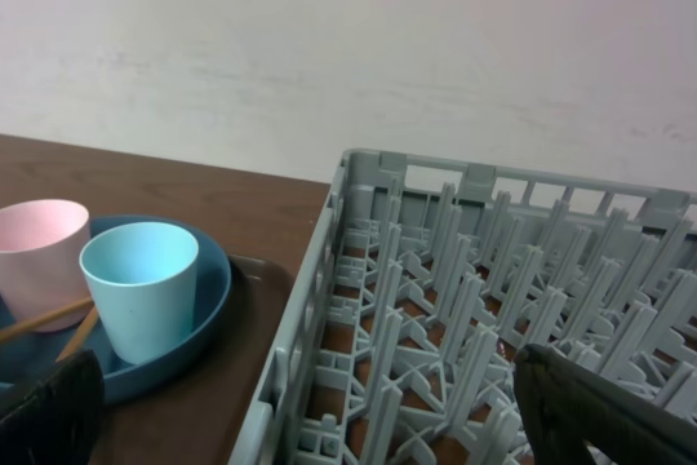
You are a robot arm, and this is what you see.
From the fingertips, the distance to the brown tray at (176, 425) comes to 8 inches.
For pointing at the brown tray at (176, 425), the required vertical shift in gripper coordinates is down.
